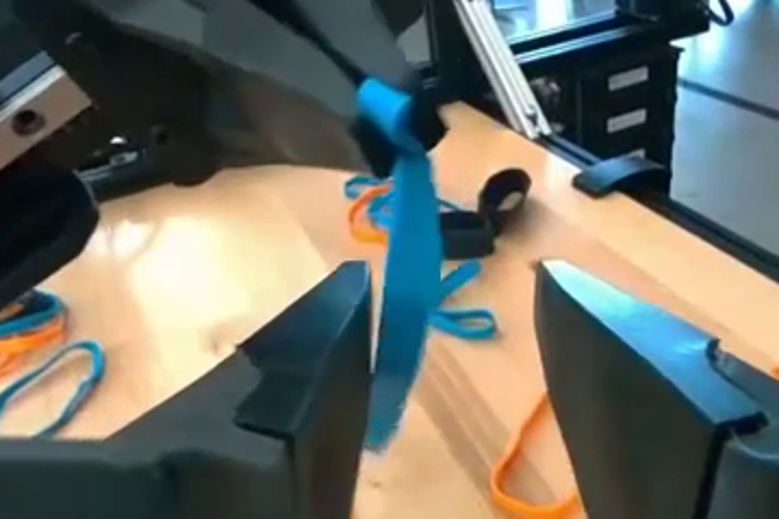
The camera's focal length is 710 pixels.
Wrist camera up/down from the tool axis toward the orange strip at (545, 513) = down
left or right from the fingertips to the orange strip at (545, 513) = right
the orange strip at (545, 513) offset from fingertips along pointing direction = 9.1 cm
